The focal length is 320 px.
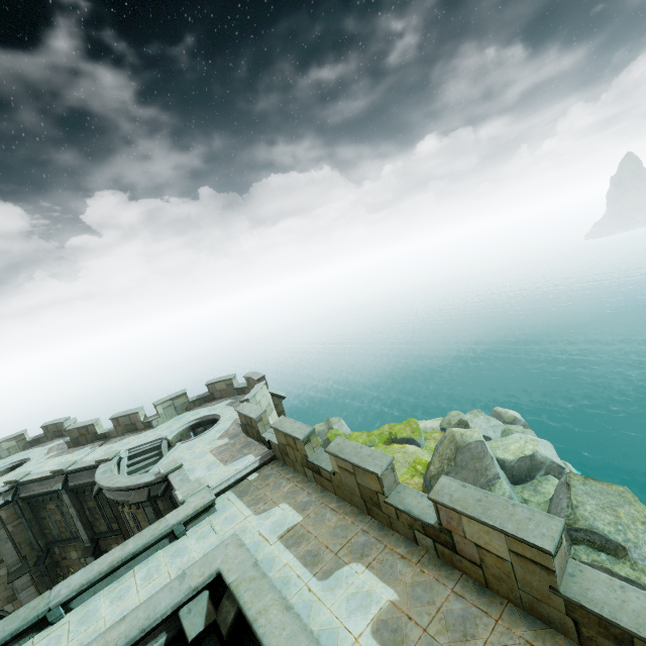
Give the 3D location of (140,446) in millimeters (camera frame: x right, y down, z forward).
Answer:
(-10946, 7429, 19406)

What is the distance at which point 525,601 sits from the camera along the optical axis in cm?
591

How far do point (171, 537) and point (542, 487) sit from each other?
71.4 ft

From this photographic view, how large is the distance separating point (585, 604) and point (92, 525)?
968 inches

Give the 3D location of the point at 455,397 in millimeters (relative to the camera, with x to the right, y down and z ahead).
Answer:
(24733, 13824, 60188)

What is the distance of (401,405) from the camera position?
6544 centimetres

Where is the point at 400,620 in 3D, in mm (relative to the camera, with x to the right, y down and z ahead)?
(1546, 5953, 6469)

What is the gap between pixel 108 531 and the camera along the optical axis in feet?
63.9

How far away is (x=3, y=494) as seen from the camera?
19078 millimetres

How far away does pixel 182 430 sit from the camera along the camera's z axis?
20609 millimetres

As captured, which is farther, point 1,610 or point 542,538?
point 1,610

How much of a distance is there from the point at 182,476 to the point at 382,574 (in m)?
9.77

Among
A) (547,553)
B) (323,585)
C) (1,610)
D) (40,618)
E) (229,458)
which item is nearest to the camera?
(547,553)

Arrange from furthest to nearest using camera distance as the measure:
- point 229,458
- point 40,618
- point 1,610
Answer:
point 1,610 > point 229,458 > point 40,618

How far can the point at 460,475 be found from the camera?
68.2ft

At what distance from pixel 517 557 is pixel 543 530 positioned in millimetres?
785

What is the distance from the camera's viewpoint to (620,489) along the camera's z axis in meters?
16.5

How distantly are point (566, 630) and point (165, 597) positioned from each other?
8.53 metres

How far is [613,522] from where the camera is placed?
49.6 ft

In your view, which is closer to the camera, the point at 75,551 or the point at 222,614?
the point at 222,614

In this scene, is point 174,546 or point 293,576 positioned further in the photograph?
point 174,546

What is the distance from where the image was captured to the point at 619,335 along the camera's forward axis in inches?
2771

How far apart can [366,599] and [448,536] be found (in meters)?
2.26
